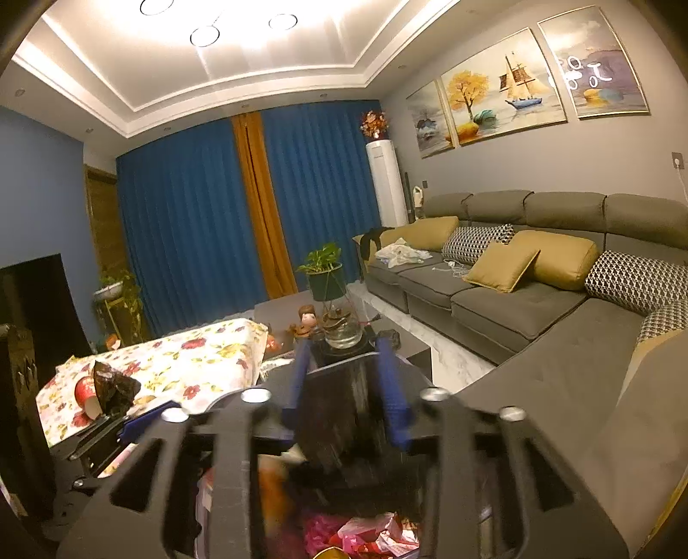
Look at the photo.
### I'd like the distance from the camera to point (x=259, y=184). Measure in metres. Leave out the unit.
2.85

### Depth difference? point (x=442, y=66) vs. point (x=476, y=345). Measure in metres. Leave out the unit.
0.53

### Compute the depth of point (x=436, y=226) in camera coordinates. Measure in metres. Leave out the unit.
2.32

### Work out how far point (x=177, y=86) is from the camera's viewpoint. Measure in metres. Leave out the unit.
1.74

